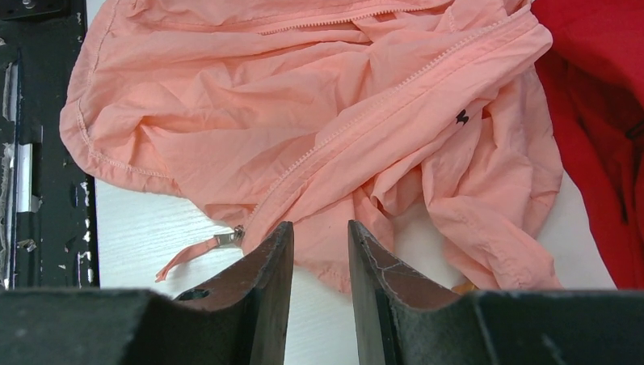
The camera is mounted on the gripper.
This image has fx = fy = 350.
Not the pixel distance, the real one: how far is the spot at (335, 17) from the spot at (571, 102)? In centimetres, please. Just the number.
25.5
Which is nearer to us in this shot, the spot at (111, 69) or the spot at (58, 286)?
spot at (58, 286)
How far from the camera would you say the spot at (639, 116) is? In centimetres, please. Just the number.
29.8
